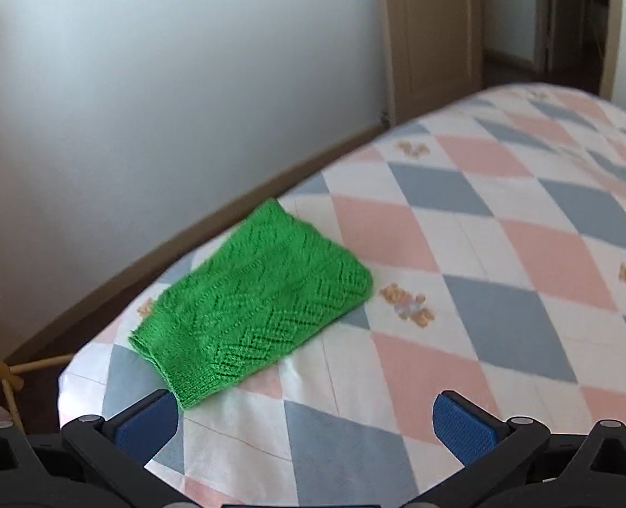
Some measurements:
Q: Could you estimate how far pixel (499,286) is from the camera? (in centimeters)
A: The depth is 49.3 centimeters.
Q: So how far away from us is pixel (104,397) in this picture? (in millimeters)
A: Close to 431 millimeters.
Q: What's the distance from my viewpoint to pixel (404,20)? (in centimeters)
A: Depth: 154.3 centimeters.
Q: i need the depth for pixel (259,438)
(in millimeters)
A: It's roughly 380 millimeters from the lens.
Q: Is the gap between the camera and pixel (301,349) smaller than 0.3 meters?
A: No.
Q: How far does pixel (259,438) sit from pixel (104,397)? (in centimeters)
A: It's about 21.3 centimeters.
